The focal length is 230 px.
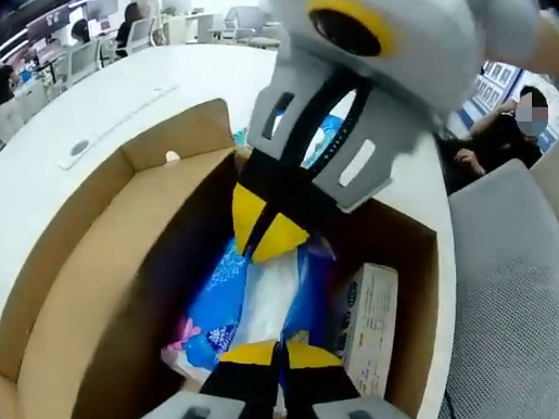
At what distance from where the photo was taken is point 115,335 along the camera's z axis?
0.249 feet

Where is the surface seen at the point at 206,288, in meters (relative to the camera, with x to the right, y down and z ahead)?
(-0.047, 0.050, 0.136)

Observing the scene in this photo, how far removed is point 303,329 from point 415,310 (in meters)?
0.073

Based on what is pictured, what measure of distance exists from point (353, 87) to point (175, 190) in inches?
4.63

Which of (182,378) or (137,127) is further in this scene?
(137,127)

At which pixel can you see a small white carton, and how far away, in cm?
(367, 316), 11.6 cm

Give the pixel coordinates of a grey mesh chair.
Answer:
(522, 312)

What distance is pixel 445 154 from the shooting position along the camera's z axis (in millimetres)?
879

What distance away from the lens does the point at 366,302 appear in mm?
121

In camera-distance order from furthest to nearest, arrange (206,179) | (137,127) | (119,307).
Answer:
(137,127)
(206,179)
(119,307)

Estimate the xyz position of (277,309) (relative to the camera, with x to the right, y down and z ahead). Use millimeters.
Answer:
(-1, 58, 125)

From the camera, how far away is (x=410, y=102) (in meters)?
0.077

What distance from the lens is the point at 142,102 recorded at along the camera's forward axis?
0.365 meters

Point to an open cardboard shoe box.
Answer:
(75, 277)

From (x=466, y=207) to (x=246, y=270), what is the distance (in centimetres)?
35.1

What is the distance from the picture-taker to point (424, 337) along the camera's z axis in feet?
0.310

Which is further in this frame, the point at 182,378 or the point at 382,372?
the point at 182,378

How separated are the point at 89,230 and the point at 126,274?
5.61 inches

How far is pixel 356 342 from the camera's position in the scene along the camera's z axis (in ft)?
0.346

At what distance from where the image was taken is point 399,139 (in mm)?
90
